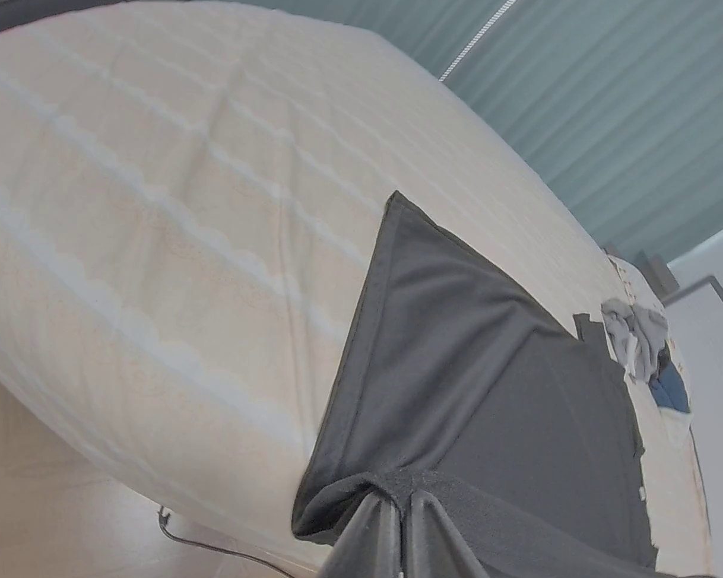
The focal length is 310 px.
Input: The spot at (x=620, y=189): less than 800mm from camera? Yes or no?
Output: No
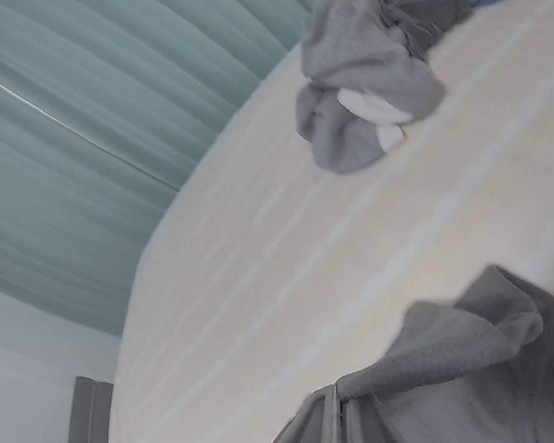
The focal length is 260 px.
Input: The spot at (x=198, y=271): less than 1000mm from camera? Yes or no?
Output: Yes
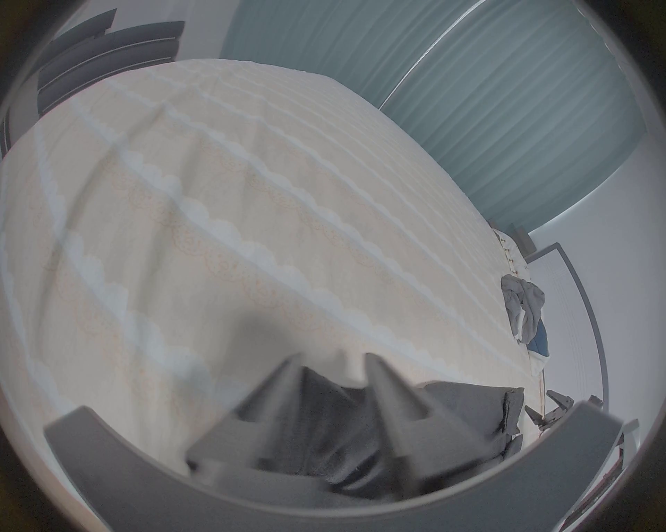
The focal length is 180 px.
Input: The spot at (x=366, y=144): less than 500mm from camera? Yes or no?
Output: Yes
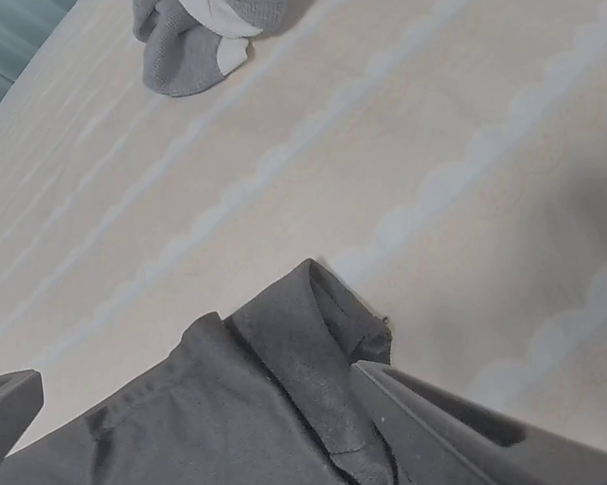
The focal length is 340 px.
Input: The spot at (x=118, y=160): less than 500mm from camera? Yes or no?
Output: Yes
